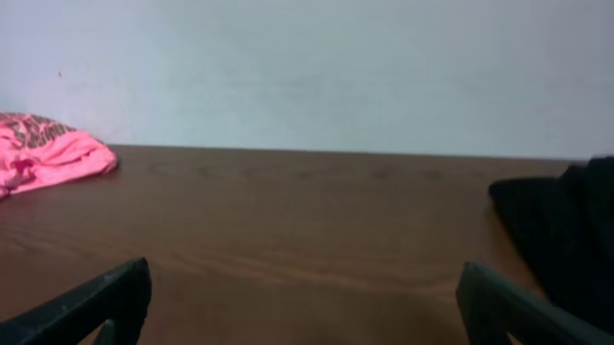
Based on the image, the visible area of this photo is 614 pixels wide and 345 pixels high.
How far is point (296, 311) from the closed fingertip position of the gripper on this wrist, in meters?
0.236

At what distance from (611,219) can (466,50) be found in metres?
0.332

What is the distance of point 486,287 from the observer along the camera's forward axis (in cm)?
8.1

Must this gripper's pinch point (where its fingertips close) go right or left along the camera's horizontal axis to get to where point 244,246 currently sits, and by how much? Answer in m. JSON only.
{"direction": "left", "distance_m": 0.076}

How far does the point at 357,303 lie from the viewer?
312 mm

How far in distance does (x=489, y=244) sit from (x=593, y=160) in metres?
0.140

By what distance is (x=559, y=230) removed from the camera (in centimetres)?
31.0

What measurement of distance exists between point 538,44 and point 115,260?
687 millimetres

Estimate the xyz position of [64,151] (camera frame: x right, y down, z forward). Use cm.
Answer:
(-50.4, -4.0, 64.9)

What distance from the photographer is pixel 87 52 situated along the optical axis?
2.107 feet

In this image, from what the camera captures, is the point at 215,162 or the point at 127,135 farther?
the point at 127,135

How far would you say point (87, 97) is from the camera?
693 millimetres

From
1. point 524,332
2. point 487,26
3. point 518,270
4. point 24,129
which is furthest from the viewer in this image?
point 24,129

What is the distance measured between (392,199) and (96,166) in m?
0.554

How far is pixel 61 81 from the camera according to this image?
2.256 feet

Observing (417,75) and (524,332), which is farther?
(417,75)

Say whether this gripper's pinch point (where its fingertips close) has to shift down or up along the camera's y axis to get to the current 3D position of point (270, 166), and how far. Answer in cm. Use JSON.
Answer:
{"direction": "up", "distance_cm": 4.4}

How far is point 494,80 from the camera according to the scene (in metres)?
0.520

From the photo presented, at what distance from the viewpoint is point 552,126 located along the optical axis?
0.537 meters

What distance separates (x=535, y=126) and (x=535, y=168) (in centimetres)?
7.5

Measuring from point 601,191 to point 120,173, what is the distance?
0.708 m

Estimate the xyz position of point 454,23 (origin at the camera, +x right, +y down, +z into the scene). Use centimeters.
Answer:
(24.0, -23.6, 49.3)

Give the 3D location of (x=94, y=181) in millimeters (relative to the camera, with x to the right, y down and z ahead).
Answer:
(-388, 20, 572)

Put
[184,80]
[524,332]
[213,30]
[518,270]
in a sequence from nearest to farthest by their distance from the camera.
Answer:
1. [524,332]
2. [518,270]
3. [213,30]
4. [184,80]

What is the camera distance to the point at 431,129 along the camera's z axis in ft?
1.895

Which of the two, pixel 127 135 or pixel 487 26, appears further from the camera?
pixel 127 135

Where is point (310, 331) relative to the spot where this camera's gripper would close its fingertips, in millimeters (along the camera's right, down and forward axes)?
(6, 114, 194)
